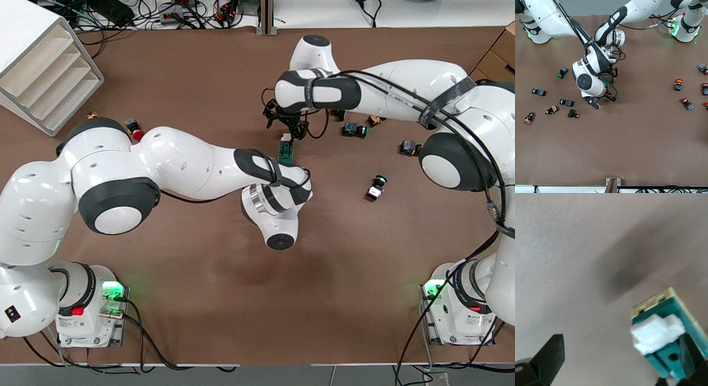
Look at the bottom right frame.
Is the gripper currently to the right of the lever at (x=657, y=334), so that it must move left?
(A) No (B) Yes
(A) No
